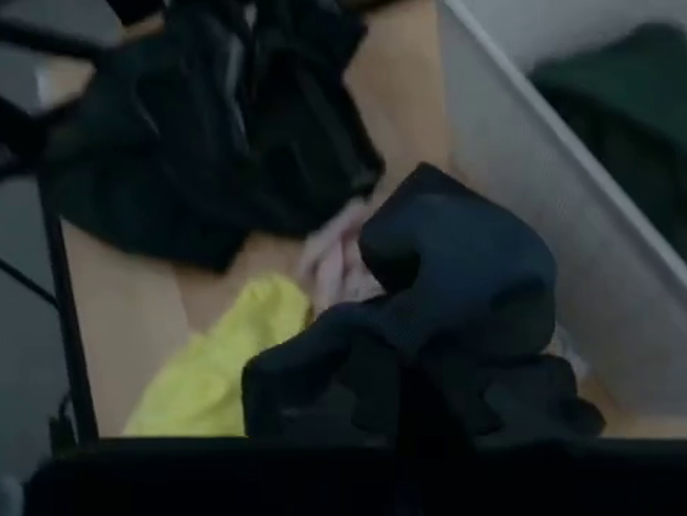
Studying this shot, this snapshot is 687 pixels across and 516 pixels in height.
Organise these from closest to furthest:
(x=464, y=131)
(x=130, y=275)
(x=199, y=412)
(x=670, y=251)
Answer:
(x=670, y=251) → (x=199, y=412) → (x=464, y=131) → (x=130, y=275)

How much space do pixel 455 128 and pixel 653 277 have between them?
0.258 metres

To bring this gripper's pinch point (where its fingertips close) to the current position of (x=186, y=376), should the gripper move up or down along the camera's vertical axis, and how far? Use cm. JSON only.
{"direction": "down", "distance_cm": 8.0}

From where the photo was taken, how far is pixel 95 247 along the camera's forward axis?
0.565 m

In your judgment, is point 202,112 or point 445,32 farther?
point 202,112

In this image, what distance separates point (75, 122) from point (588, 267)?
1.711 ft

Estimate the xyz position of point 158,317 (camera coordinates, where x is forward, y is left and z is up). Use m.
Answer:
(0.510, 0.203, -0.065)

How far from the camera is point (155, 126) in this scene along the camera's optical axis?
0.467 meters

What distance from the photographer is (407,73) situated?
0.591 m

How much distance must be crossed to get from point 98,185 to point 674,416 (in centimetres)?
56.4

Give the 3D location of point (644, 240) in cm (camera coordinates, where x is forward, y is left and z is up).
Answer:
(24.0, -15.9, 0.9)

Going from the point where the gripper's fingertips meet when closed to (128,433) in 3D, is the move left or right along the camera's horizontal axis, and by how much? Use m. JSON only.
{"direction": "left", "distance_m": 0.189}

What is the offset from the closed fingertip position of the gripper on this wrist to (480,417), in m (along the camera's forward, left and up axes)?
(-0.048, -0.006, -0.002)

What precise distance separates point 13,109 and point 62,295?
239 millimetres

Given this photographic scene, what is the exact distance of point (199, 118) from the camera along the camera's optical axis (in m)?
0.463

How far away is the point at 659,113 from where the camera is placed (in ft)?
1.191

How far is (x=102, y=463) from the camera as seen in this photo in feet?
0.116

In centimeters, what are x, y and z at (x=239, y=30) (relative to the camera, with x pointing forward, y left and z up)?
(48.1, 10.7, 23.5)

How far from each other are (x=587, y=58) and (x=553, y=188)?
0.612 feet

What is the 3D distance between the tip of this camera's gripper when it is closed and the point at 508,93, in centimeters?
26.1

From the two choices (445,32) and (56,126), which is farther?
(56,126)

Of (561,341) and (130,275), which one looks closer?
(561,341)

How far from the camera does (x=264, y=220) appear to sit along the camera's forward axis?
502 millimetres

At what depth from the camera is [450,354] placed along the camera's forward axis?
0.086 metres

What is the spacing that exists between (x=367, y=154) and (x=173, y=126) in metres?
0.196

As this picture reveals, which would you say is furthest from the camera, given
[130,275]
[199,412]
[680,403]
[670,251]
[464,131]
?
[130,275]

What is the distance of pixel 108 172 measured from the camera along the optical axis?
50.4cm
